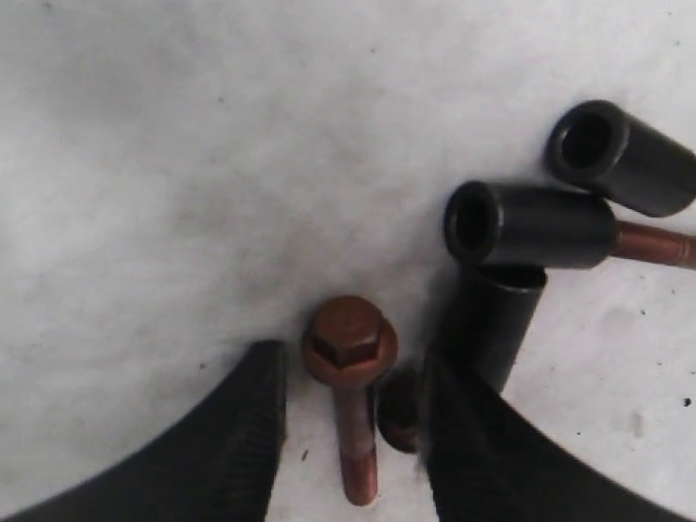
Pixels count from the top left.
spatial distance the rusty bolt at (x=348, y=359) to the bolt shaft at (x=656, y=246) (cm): 8.8
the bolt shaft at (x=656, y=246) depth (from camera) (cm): 13.9
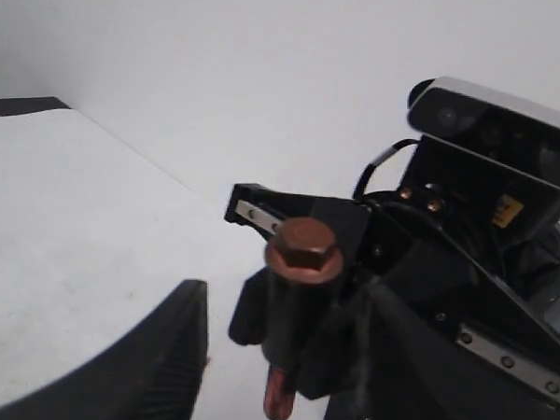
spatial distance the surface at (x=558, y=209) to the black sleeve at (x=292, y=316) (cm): 14.0
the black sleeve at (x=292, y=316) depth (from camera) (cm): 12.2
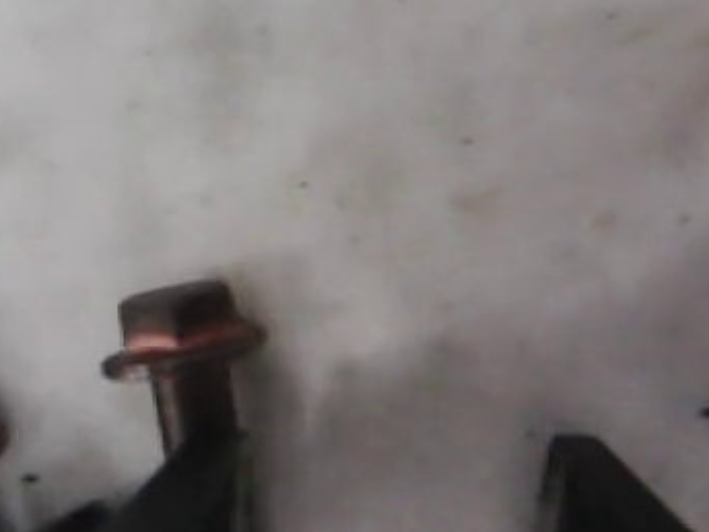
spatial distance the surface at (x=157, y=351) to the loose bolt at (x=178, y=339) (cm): 0.3
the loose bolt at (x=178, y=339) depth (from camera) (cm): 12.3
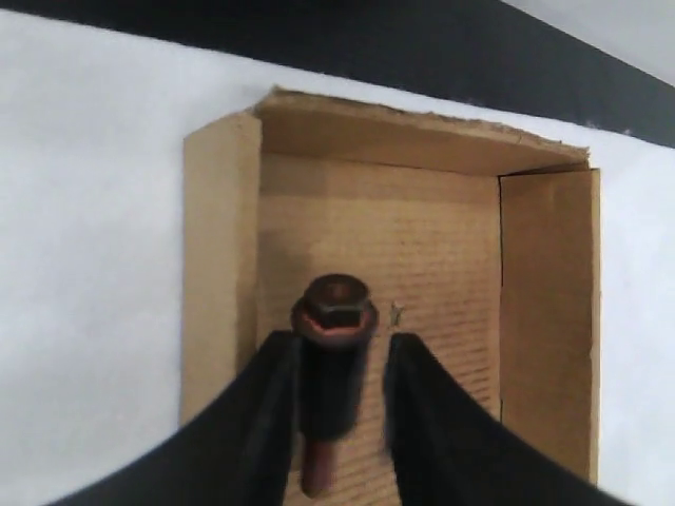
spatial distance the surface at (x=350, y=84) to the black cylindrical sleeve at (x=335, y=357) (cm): 11.3
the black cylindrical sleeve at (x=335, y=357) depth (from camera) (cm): 10.3
